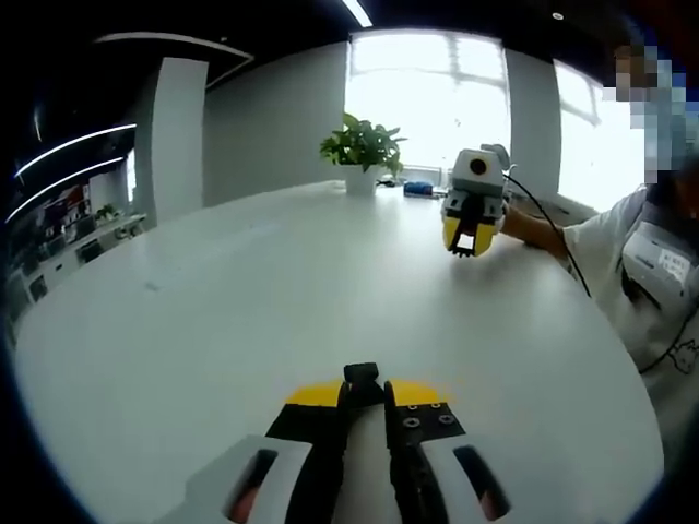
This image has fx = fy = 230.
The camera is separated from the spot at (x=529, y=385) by 4.8 in.
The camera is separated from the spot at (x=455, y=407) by 4.6 in.
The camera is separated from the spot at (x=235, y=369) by 5.5 in.
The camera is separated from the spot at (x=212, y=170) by 111.4 in.
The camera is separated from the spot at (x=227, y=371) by 5.4 in.
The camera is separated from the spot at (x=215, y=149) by 104.1 in.
